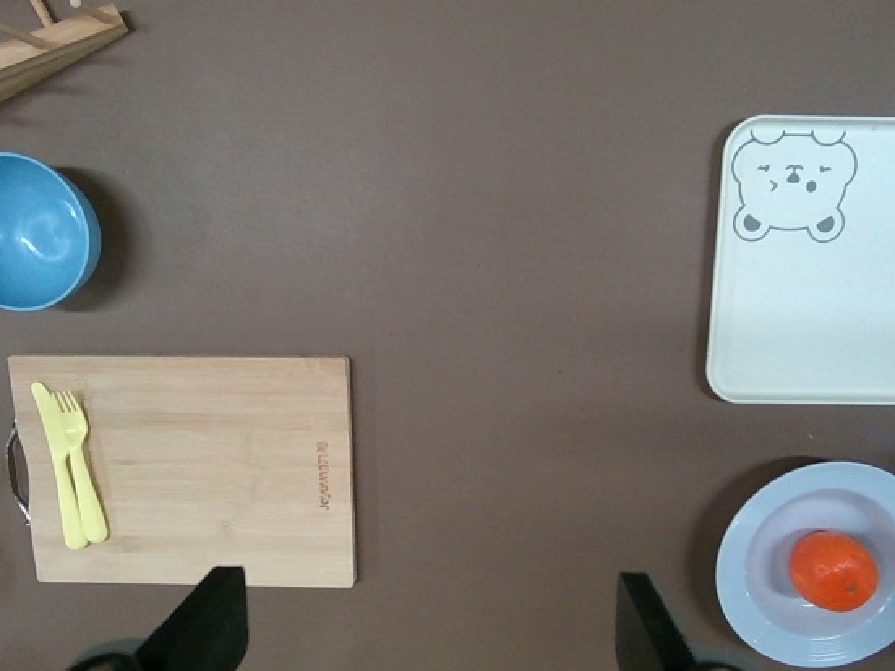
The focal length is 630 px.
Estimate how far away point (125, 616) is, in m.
0.664
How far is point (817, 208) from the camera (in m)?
0.581
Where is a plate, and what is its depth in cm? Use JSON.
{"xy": [858, 500], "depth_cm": 62.0}
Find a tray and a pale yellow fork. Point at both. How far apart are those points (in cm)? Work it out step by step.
Tray: pixel (850, 277), depth: about 59.2 cm
Pale yellow fork: pixel (75, 427), depth: about 60.6 cm
Difference in the image plane: about 75.9 cm
Depth difference = 60.6 - 59.2 = 1.4 cm
Straight-line distance = sqrt(difference in the image plane^2 + depth difference^2) = sqrt(75.9^2 + 1.4^2) = 75.9 cm
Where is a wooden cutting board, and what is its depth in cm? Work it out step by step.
Pixel: (219, 456)
Edge pixels: (28, 471), (351, 471)
Size in the image = 351 - 28 = 323 px
True size: about 32.5 cm
Distance = focal length * true size / size in the image = 630 * 32.5 / 323 = 63.4 cm
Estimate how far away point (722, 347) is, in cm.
60.5
